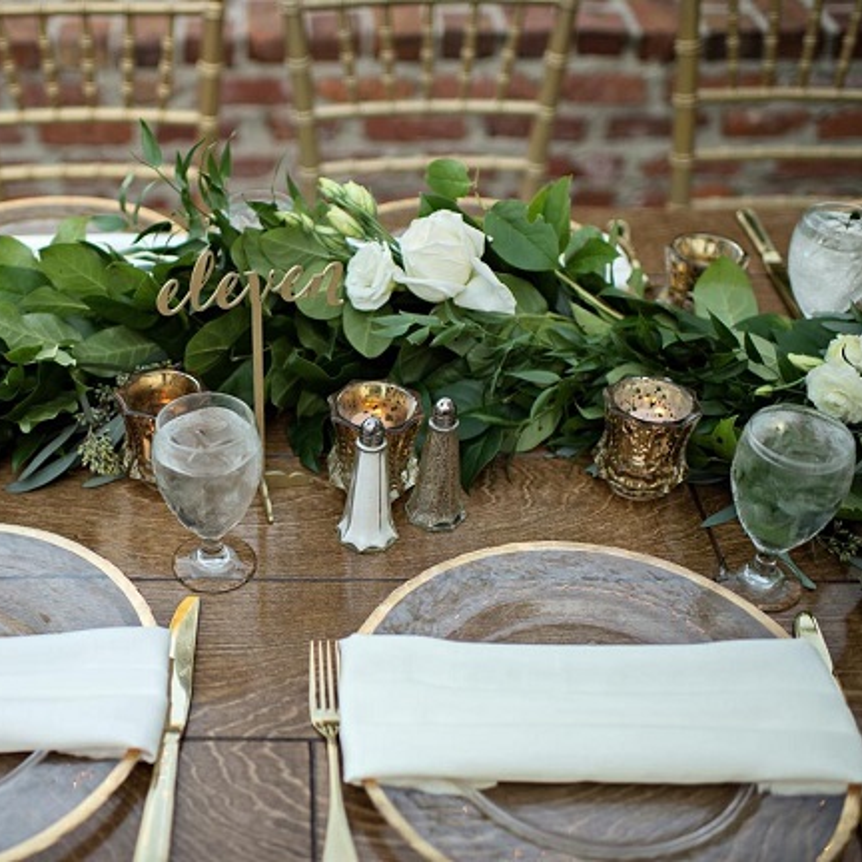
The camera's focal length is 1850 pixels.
<question>I need the actual distance from the gold knife at column 823, row 651 to the gold candle holder at column 645, row 435, not the on-screen one. (in feet)</question>
<answer>0.7 ft.</answer>
<question>I need the actual distance from the spot at column 314, row 382 to the silver pepper shaker at column 370, row 493, not the on-screen one. (in feet)</question>
<answer>0.4 ft.</answer>
<question>I need the actual distance from the spot at column 120, row 577 to the stemmed water goblet at column 785, row 493, not the on-screen one. (in feet)</question>
<answer>1.5 ft.</answer>
